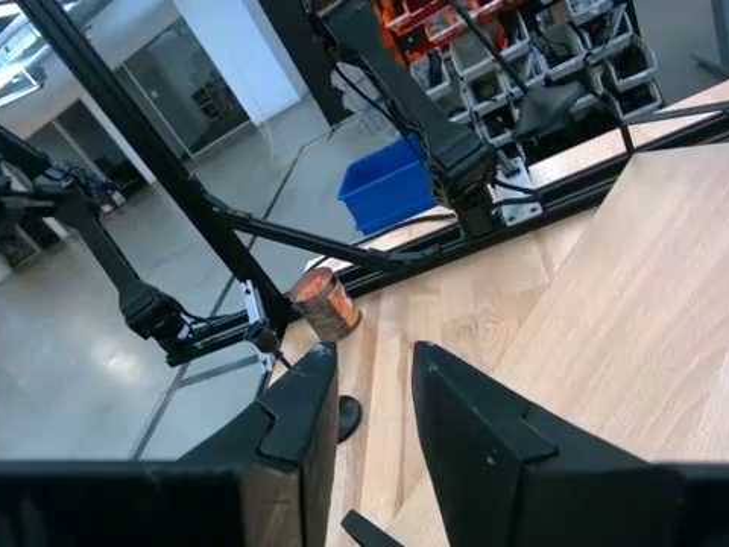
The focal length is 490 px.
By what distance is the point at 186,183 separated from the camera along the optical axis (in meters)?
0.710

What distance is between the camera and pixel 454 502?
81 millimetres

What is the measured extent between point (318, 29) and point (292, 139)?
198.91 inches

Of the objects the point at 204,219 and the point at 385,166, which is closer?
the point at 204,219

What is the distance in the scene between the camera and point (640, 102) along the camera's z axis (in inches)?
87.83

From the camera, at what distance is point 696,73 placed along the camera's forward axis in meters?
2.456

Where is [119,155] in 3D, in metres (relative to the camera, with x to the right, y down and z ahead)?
(-2.804, -1.342, 5.360)

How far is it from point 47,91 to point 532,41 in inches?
200.15

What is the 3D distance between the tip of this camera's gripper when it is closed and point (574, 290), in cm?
30.4

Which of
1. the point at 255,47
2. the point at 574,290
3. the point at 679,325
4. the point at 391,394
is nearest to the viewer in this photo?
the point at 679,325

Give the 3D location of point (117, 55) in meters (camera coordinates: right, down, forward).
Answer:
(-2.783, -2.453, 5.278)

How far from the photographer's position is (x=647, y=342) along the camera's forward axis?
30.8 centimetres

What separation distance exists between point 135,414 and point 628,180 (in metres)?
2.969

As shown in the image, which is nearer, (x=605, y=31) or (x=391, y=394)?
(x=391, y=394)

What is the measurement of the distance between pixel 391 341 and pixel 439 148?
268 mm

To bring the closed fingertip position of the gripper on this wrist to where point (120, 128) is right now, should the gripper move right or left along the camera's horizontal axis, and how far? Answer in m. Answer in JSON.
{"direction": "left", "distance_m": 0.341}

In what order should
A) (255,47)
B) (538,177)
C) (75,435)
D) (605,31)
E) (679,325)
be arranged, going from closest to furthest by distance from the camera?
1. (679,325)
2. (538,177)
3. (605,31)
4. (75,435)
5. (255,47)

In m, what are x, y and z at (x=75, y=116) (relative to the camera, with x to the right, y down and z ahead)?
(-3.186, -1.729, 5.115)

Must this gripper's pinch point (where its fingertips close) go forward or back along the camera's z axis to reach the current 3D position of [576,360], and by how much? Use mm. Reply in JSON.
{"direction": "forward", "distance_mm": 213}

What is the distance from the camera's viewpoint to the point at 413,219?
0.924 meters

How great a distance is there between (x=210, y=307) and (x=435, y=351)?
3.434 m

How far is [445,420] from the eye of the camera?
8.4cm

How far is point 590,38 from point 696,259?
7.294 ft

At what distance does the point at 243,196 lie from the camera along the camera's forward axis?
4972 millimetres

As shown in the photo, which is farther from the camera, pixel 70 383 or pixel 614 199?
pixel 70 383

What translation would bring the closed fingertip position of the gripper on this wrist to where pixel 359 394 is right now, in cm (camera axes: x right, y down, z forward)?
(-1.0, 13.5, 51.9)

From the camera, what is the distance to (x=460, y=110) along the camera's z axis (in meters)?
2.484
